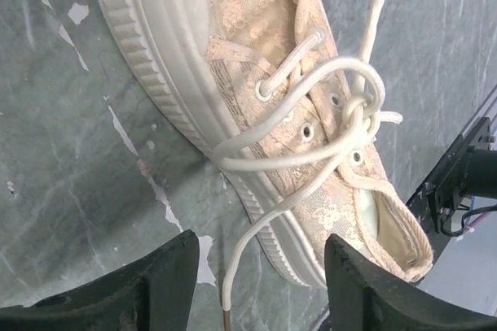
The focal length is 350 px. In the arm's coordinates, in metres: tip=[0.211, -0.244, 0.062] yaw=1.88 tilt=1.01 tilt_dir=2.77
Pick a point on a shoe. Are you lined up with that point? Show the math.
Shoe: at (239, 67)
Where the gripper would land, going straight down: (188, 216)
Gap right in the image ≈ -0.006 m, after correcting for the viewing angle (in raw pixels, the point is right of the landing spot)
Gap up in the image ≈ 0.069 m
Image right, in the arm's axes = (cos(yaw), sin(yaw)) = (cos(1.88), sin(1.88)) = (-0.304, 0.953)
Image up, in the arm's axes = (-sin(yaw), cos(yaw)) = (-0.953, -0.304)
Move = gap right · image right + gap up · image up = -0.006 · (-0.304, 0.953) + 0.069 · (-0.953, -0.304) = (-0.064, -0.027) m
Goal = tip + move = (0.211, -0.244) + (-0.064, -0.027) = (0.147, -0.271) m
Length of the move = √((-0.064)² + (-0.027)²) = 0.069 m
Lined up (within 0.02 m)? 0.069 ≥ 0.02, so no
